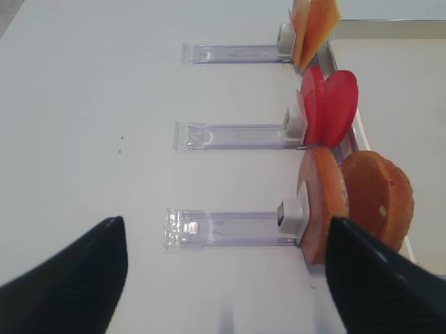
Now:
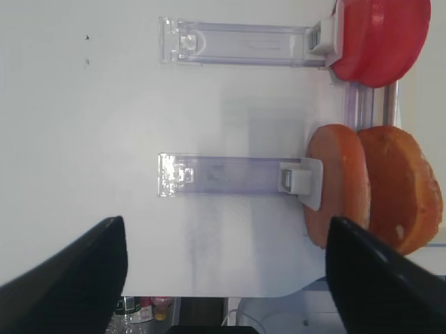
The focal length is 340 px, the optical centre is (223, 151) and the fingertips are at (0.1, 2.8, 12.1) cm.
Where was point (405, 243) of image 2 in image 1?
[389, 217]
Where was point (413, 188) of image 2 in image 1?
[379, 171]
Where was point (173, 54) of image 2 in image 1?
[184, 142]
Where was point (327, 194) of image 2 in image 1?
[313, 206]
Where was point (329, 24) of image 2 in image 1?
[293, 106]
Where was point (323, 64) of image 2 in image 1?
[298, 144]
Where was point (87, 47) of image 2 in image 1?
[120, 142]
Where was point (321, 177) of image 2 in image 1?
[306, 194]
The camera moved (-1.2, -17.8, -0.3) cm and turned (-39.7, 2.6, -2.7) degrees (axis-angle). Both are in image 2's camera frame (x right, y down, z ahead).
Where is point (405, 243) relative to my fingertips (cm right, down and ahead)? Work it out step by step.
Match in image 1: (389, 217)
Lens distortion: small
Without the rotation = (389, 217) rotated by (39.7, -2.6, 2.7) degrees = (389, -25)
Disparity in y = -25 - 243 = -268 px
Pixels from centre = -25 - 151 = -176 px
Depth = (focal length * move down - pixels from centre * move ahead) / disparity = (340 * (-17.8) - (-176) * (-0.3)) / (-268) = (-6052 - 52.8) / (-268) = -6104.8 / (-268) = 22.8 cm
Right of the camera = (x - centre x) * depth / focal length = (405 - 223) * 22.8 / 340 = 12.2 cm
Down from the camera = (y - centre y) * depth / focal length = (243 - 151) * 22.8 / 340 = 6.2 cm
From the fingertips = (right, down, depth) - fingertips = (12.2, 6.2, 22.8) - (0.1, 2.8, 12.1) = (12.1, 3.4, 10.7) cm
Between the fingers? no
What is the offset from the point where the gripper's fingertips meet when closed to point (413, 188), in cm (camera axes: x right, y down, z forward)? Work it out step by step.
Match in image 1: (379, 171)
Lens distortion: small
Without the rotation = (379, 171) rotated by (39.7, -2.6, 2.7) degrees = (398, -86)
Disparity in y = -86 - 188 = -274 px
Pixels from centre = -86 - 151 = -237 px
Depth = (focal length * move down - pixels from centre * move ahead) / disparity = (340 * (-17.8) - (-237) * (-0.3)) / (-274) = (-6052 - 71.1) / (-274) = -6123.1 / (-274) = 22.3 cm
Right of the camera ~ 12.3 cm
Down from the camera ~ 2.4 cm
From the fingertips = (right, down, depth) - fingertips = (12.3, 2.4, 22.3) - (0.1, 2.8, 12.1) = (12.2, -0.4, 10.2) cm
Between the fingers? no
